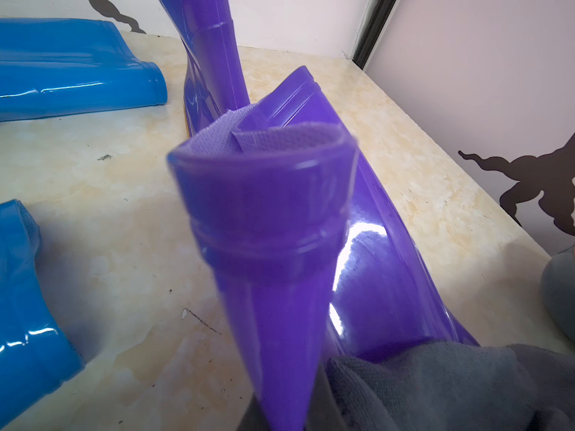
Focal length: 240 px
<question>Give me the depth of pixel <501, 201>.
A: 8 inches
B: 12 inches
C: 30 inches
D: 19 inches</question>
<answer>D</answer>
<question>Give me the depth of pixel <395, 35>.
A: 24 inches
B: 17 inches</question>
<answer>A</answer>
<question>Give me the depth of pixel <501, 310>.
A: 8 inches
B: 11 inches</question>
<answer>B</answer>
